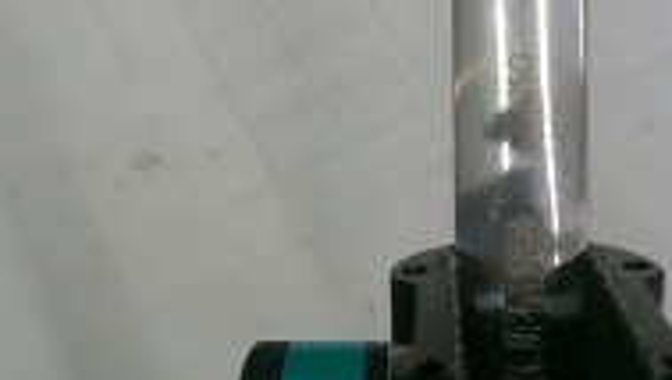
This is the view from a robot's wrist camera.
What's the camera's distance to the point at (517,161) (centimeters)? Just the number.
9.9
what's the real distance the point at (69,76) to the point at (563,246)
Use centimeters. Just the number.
20.3
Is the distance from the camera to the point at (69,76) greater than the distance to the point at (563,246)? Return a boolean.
True
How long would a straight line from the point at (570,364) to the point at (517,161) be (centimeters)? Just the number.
2.8
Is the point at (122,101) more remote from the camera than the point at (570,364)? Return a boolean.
True
